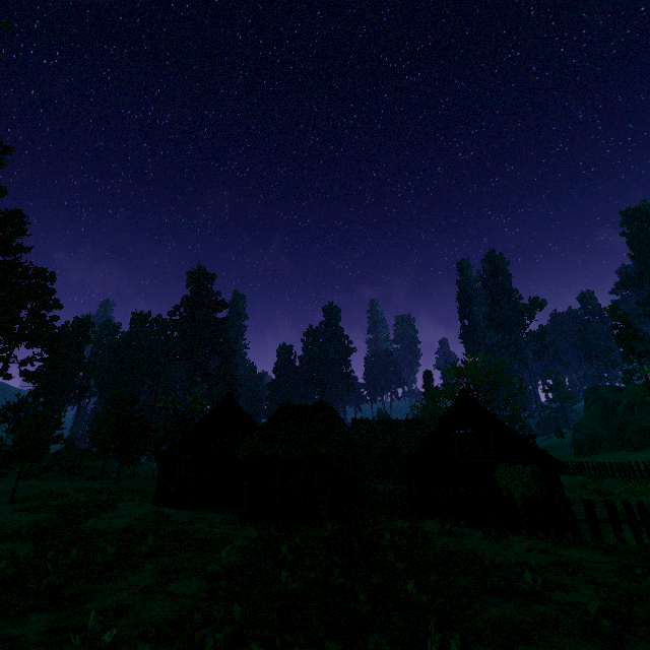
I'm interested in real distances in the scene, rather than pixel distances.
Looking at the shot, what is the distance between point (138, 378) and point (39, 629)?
256ft

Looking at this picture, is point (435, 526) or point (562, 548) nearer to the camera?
point (562, 548)

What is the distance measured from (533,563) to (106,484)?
36.5 meters

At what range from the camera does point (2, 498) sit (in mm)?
24953

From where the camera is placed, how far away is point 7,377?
5506 cm

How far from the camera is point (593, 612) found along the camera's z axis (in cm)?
587

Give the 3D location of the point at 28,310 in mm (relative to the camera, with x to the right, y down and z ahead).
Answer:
(-49532, -2464, 54375)

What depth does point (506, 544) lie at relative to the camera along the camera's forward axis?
10.6 metres

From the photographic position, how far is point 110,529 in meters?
12.9

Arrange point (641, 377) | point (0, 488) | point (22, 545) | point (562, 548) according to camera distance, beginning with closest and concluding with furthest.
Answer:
point (562, 548) < point (22, 545) < point (0, 488) < point (641, 377)

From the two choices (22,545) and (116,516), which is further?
(116,516)

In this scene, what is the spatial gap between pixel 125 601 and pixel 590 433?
66261 mm

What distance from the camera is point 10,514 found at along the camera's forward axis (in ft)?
50.5

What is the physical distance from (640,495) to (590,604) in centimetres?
2502

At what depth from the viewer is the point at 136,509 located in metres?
16.6

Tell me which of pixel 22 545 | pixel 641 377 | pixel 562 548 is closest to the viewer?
pixel 562 548

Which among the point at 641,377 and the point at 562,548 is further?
the point at 641,377

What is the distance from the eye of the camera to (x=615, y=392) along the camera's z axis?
207 ft

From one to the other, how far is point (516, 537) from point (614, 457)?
1926 inches

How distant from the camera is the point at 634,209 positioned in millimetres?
78000

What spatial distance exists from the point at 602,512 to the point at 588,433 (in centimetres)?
3838

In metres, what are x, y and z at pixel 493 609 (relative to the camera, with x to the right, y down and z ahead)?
(3.39, 5.75, 6.56)

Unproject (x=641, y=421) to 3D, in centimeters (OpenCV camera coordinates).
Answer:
(4718, 1446, 4847)
